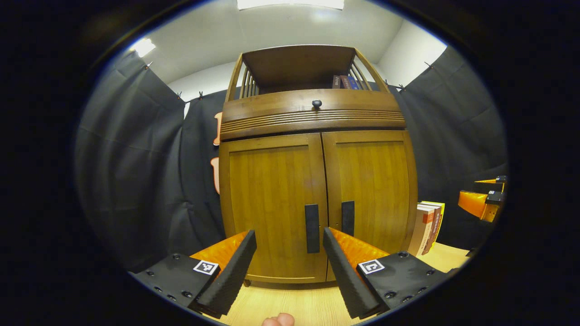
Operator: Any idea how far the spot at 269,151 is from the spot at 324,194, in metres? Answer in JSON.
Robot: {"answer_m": 0.180}
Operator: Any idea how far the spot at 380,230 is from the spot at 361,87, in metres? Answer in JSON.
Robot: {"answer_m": 0.689}
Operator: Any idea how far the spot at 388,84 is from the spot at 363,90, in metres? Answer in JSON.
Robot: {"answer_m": 0.944}
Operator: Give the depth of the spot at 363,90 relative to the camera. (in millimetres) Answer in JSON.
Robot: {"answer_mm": 356}
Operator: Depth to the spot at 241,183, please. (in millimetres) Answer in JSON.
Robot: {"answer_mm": 356}
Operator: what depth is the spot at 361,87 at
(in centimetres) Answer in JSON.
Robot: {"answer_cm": 54.4}
